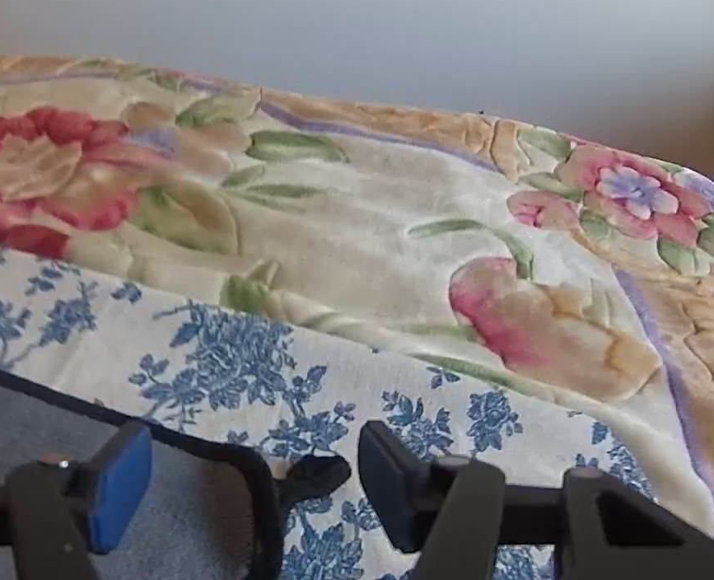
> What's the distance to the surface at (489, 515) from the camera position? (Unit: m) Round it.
The camera is 0.08 meters from the surface at (489, 515).
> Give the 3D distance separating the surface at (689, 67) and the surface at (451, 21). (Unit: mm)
Somewhere around 601 millimeters.
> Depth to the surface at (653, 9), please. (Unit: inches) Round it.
Approximately 47 inches.
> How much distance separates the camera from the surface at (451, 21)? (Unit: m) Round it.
Its depth is about 1.29 meters.
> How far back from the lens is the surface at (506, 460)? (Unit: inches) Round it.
11 inches or so.
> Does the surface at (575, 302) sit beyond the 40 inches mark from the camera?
No.
